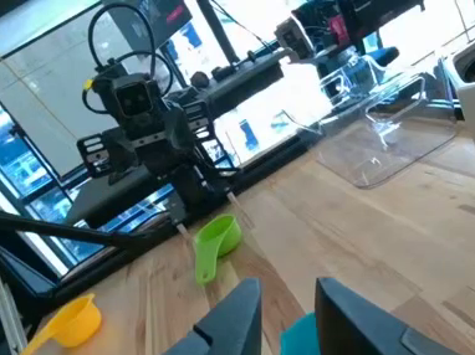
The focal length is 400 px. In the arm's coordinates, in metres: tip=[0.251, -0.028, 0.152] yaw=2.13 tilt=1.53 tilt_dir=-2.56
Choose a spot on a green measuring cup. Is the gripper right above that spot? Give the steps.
Green measuring cup: pixel (216, 240)
Where the gripper would land: below the image
Gap right in the image ≈ -0.136 m
Gap up in the image ≈ 0.393 m
Image right, in the arm's axes = (cos(yaw), sin(yaw)) = (cos(2.13), sin(2.13)) = (-0.531, 0.848)
Image up, in the arm's axes = (-sin(yaw), cos(yaw)) = (-0.848, -0.531)
Move = gap right * image right + gap up * image up = -0.136 * (-0.531, 0.848) + 0.393 * (-0.848, -0.531) = (-0.261, -0.324) m
Target = tip + move = (0.251, -0.028) + (-0.261, -0.324) = (-0.010, -0.352) m
Distance to move = sqrt((-0.261)^2 + (-0.324)^2) = 0.416 m
Lined up (within 0.02 m)? 0.416 >= 0.02, so no
